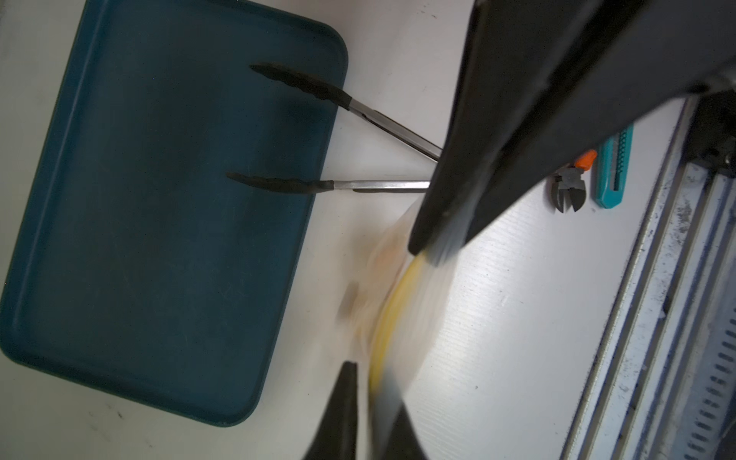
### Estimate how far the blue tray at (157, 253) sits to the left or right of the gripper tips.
21.0 centimetres to the left

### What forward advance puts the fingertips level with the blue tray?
15.6 centimetres

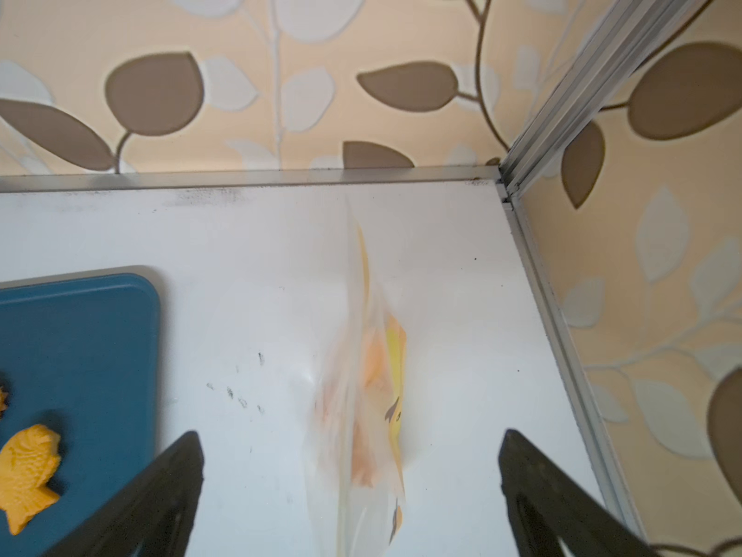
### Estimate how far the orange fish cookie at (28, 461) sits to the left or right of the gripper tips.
23.9 centimetres to the left

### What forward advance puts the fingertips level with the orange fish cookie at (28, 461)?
8.5 centimetres

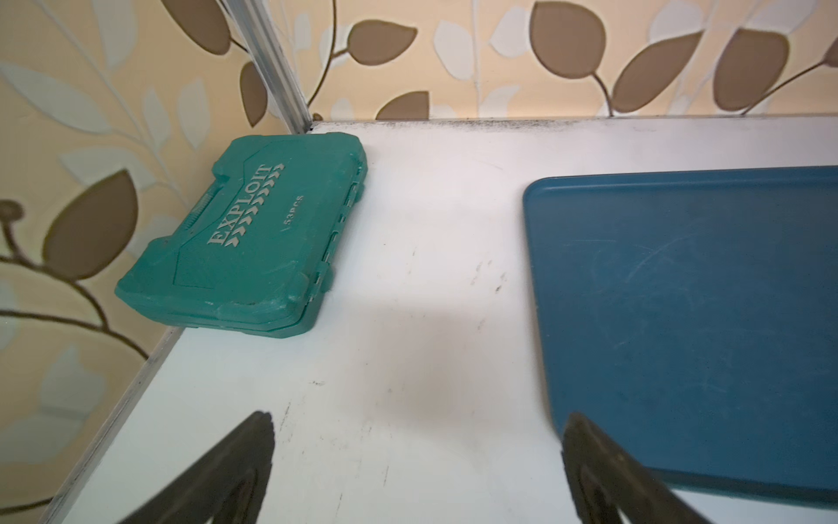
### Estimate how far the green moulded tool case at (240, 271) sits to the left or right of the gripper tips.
16.0 centimetres to the left

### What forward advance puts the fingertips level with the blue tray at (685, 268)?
16.7 centimetres

